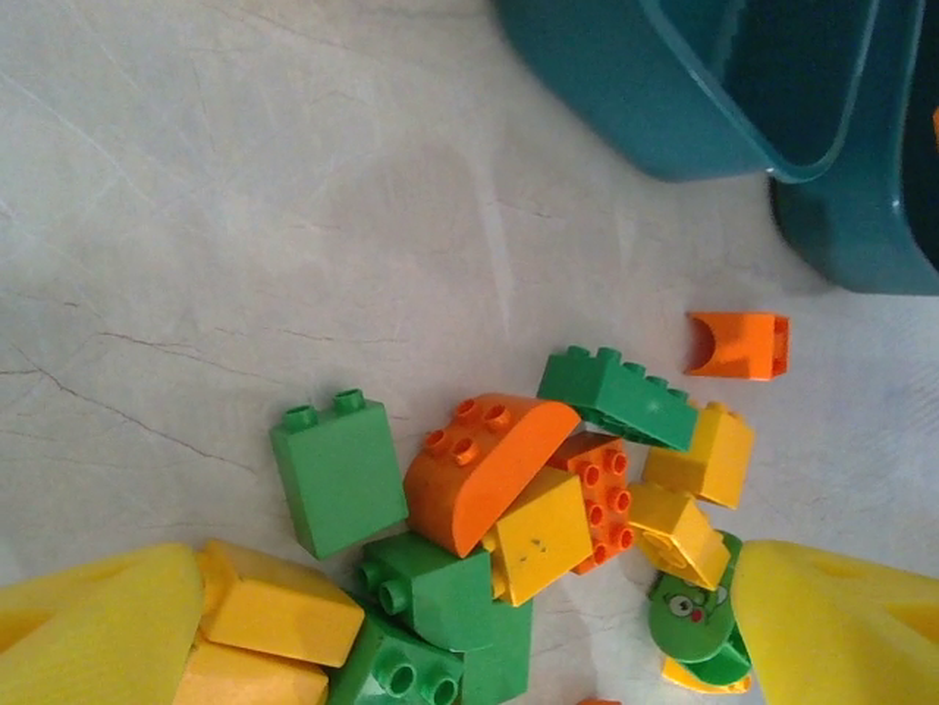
- Against the curved orange brick at x=477, y=463, is the yellow brick at x=272, y=605 positioned right or left in this shot?
- left
- Is the gripper located left or right of the green face brick at x=338, y=463 in the camera view?
- right
- Image-space vertical direction of the yellow brick at x=272, y=605 relative to the green face brick at x=338, y=463: up or down?
- down
- In the image, to move the curved orange brick at x=477, y=463 to the yellow brick at x=272, y=605, is the direction down or up?
- down
- Moving forward 0.7 in, would the gripper's fingertips go farther than the yellow brick at x=272, y=605? True or false?
- false
